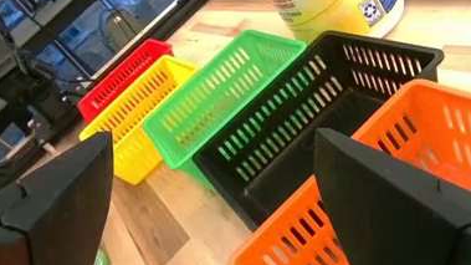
Distance and direction, both horizontal and vertical, from the gripper's aim to the yellow tray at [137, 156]? -> 2.4 inches to the left, 7.0 inches down
Is the gripper going to be short of the yellow tray even after moving 8 inches in the direction it points? Return a boolean. -> True
